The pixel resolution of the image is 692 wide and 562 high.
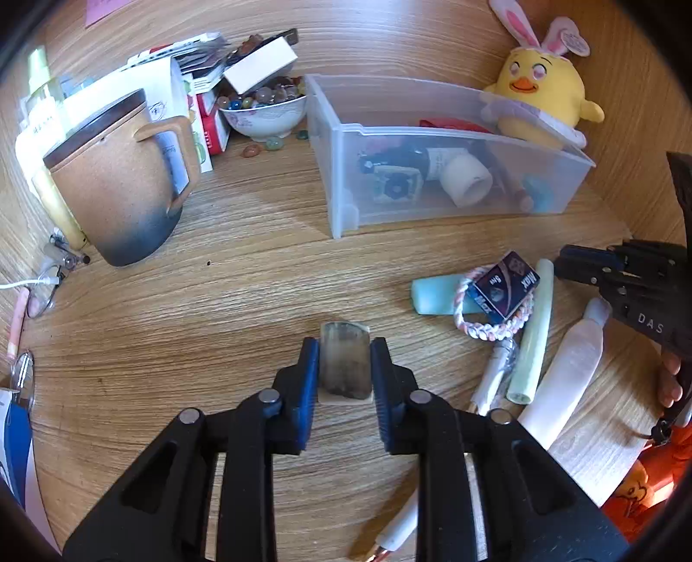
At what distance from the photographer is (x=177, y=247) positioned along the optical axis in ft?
0.562

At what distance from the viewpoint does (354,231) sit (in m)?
0.181

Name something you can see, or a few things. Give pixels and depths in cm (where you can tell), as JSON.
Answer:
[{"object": "brown mug", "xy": [112, 195]}, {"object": "teal block", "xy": [433, 294], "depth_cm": 13.9}, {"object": "clear plastic bin", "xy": [341, 190]}, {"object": "small flat grey-brown block", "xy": [345, 368], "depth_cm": 11.4}]

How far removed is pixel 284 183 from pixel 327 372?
0.167m

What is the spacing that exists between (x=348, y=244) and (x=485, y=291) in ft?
0.297

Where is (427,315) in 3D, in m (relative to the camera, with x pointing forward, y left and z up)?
(0.143, -0.046, -0.020)

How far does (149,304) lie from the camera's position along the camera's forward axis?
14.1cm

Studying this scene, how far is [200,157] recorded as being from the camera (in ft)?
0.721

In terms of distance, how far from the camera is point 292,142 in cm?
26.3

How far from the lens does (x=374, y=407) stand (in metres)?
0.114

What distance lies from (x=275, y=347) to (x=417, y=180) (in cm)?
12.8

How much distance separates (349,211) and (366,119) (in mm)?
160

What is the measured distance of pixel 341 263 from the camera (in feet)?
0.540

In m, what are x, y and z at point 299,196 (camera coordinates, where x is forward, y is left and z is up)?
(0.204, 0.037, 0.066)

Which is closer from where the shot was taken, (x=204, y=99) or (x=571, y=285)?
(x=571, y=285)

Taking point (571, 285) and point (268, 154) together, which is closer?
point (571, 285)

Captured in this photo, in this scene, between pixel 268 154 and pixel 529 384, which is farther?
pixel 268 154

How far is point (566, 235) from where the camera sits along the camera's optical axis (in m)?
0.193
